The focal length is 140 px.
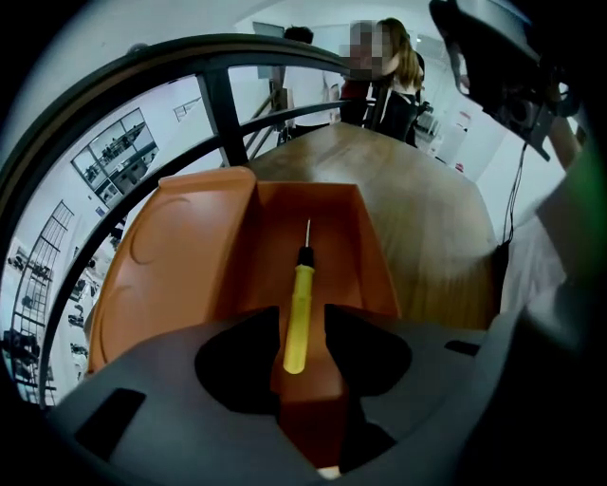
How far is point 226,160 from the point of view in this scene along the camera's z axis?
1.067ft

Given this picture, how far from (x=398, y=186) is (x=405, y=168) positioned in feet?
0.334

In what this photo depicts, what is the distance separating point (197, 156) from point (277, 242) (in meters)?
0.281

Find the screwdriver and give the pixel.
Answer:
(299, 295)

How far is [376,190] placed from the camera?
243 mm

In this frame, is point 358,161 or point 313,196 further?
point 358,161

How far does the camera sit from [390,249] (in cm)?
17.5

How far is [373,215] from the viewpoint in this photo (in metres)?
0.206

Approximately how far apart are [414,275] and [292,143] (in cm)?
39.8

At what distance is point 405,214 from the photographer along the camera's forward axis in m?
0.212

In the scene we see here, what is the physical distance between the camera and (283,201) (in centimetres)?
18.3

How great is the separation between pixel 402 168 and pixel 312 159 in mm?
228

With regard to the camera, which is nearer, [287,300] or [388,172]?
[287,300]

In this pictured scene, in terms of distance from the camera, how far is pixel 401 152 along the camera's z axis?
0.343 m

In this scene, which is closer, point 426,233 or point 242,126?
point 426,233

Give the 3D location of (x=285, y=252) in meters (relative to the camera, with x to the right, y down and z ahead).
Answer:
(-0.022, 0.013, 0.169)

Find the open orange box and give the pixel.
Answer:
(190, 276)

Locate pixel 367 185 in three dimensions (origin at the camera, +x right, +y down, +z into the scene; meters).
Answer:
(0.122, -0.106, 0.250)

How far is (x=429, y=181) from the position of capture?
0.271 meters
